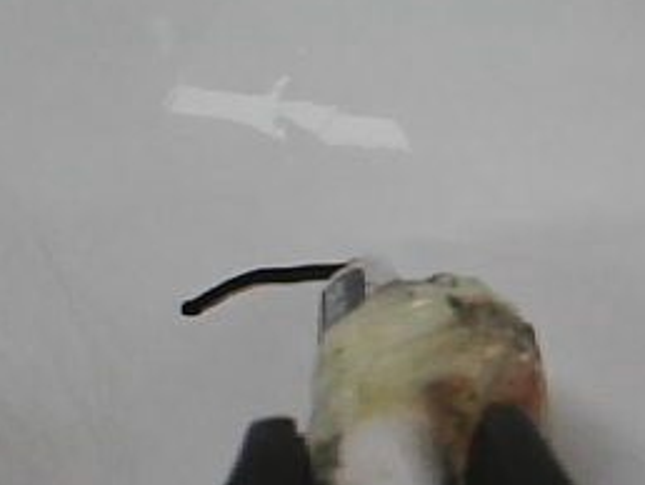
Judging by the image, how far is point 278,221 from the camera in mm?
227

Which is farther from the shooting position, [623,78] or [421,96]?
[421,96]

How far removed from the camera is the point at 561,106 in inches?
7.65

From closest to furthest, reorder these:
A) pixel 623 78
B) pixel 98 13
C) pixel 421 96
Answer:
pixel 623 78 → pixel 421 96 → pixel 98 13

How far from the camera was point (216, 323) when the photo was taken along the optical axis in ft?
0.776

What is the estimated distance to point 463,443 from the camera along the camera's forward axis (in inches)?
4.52

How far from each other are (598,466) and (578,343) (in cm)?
2.0

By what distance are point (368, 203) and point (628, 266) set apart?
0.048 m

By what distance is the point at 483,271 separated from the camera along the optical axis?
204mm

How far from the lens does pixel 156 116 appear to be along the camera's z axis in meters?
0.241

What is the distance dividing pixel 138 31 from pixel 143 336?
0.060m

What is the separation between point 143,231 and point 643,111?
4.12 inches

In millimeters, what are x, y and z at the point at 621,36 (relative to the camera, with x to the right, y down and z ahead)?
(47, -32, 188)

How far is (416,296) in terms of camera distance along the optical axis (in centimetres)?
14.3

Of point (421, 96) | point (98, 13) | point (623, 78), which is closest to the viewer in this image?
point (623, 78)

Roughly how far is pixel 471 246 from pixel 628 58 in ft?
0.134

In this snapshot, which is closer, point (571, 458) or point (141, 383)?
point (571, 458)

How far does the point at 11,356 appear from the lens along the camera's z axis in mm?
267

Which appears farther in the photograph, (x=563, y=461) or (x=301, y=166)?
(x=301, y=166)

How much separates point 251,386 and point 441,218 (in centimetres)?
5.2

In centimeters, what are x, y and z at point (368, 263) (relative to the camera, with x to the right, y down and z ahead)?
(0.8, 0.4, 21.6)

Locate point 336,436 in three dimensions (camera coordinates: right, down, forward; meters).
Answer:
(0.001, 0.018, 0.115)

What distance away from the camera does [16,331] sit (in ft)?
0.873
